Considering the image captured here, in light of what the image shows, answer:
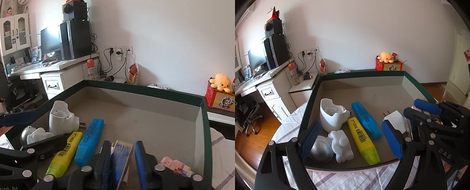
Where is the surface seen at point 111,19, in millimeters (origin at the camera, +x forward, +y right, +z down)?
(1084, -60, -750)

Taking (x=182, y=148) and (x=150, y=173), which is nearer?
(x=150, y=173)

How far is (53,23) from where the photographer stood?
4.565 ft

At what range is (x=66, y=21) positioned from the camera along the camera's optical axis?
911 mm

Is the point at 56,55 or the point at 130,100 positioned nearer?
the point at 130,100

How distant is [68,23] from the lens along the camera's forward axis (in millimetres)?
911

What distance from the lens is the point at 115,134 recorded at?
210mm

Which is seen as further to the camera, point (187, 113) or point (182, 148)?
point (187, 113)

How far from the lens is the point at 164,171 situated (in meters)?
0.065

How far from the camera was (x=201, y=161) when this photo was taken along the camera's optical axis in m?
0.107

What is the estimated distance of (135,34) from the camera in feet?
3.485

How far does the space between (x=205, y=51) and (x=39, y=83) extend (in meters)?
2.326

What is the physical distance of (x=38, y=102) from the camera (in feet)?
6.323

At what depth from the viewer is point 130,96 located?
0.890 ft

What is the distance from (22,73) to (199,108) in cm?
163.2

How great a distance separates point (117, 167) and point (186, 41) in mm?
1113

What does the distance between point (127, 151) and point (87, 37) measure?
124.2 centimetres

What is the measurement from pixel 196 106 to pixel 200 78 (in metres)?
0.962

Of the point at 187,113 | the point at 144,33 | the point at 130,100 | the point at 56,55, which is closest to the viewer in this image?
the point at 187,113

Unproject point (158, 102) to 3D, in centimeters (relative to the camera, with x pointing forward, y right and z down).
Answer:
(24.6, 8.1, 1.5)

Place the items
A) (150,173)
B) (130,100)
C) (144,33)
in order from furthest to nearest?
1. (144,33)
2. (130,100)
3. (150,173)

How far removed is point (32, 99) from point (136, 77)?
4.889ft

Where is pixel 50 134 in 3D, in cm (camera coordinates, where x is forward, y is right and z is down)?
(16.8, -10.2, 5.8)
